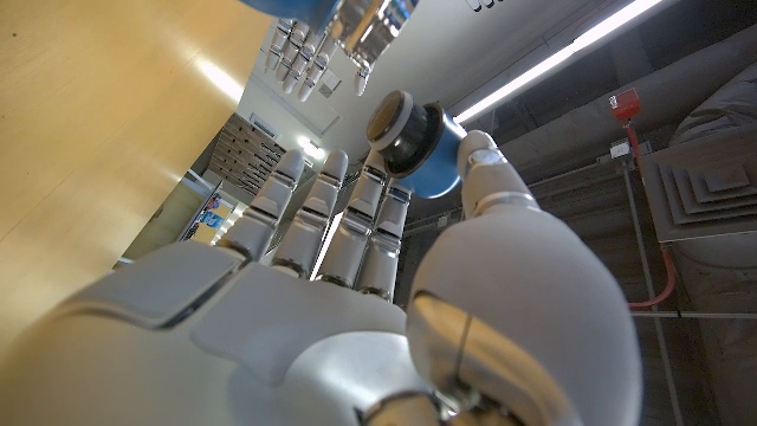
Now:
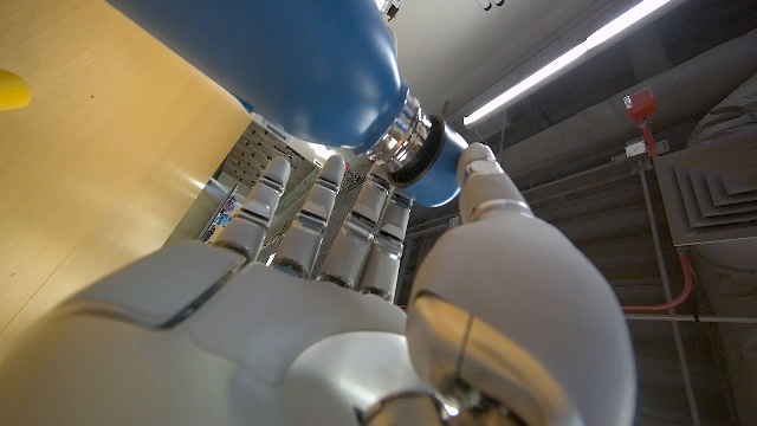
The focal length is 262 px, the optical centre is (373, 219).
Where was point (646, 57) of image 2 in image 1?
[629, 62]
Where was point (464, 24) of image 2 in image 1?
[454, 24]
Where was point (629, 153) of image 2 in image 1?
[614, 154]
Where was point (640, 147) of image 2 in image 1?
[624, 148]
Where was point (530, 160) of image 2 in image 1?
[517, 161]
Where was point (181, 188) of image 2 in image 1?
[152, 176]
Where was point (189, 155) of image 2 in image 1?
[160, 138]
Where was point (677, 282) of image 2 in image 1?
[656, 280]
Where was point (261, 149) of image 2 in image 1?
[249, 147]
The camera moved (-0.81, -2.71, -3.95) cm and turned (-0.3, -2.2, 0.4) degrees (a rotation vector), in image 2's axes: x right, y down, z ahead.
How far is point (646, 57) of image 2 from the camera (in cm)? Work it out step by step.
Same point in image 1: (629, 62)
Lens distortion: small, but non-square pixels can throw off triangulation
Depth by eye ≈ 259.7 cm
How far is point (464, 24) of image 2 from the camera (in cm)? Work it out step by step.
Same point in image 1: (454, 24)
Lens distortion: small, but non-square pixels can throw off triangulation
Depth by eye ≈ 320.6 cm
